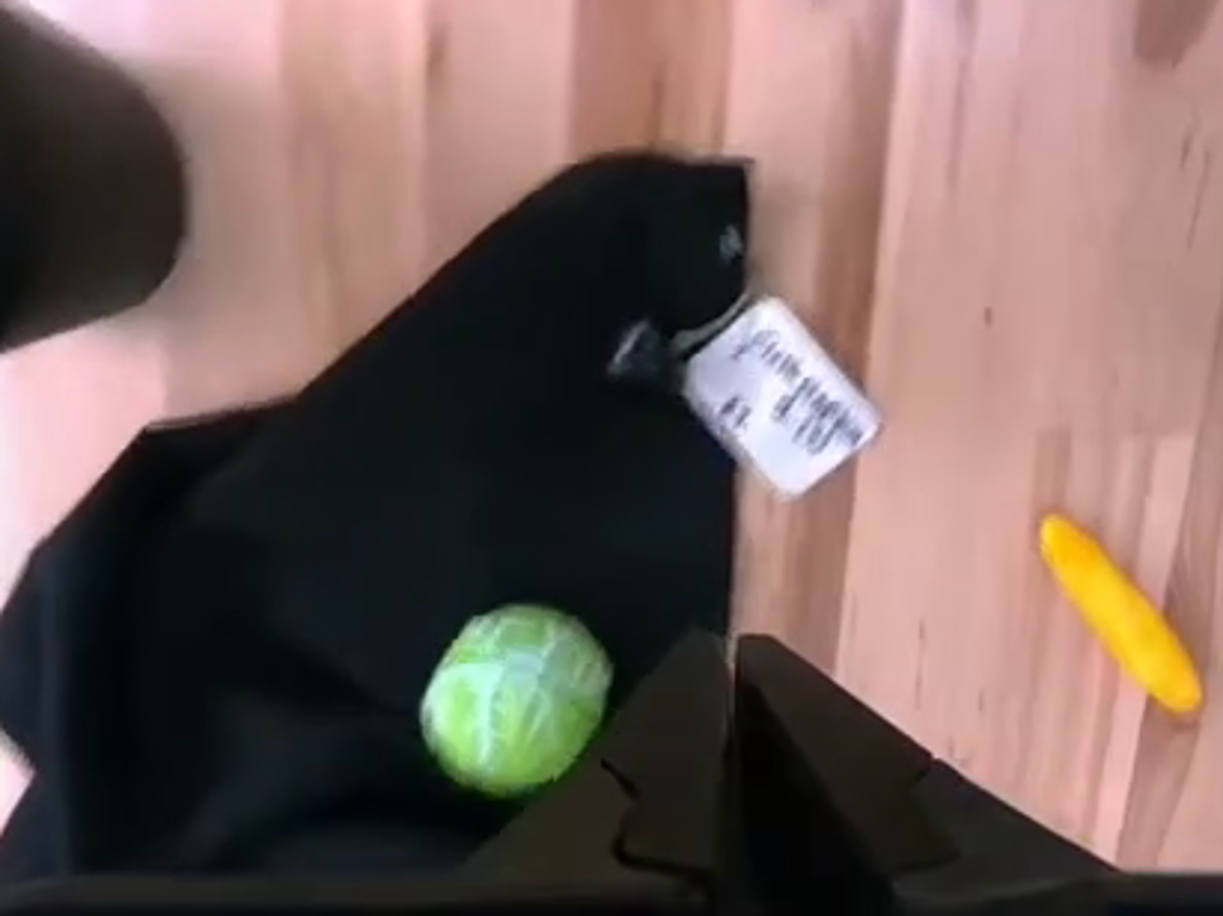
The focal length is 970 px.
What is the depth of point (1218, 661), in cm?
26.9
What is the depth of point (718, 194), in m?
0.258
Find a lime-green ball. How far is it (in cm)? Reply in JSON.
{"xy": [516, 697], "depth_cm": 26.6}
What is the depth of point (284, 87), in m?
0.284
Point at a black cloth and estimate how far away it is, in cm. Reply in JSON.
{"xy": [382, 569], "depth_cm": 29.7}
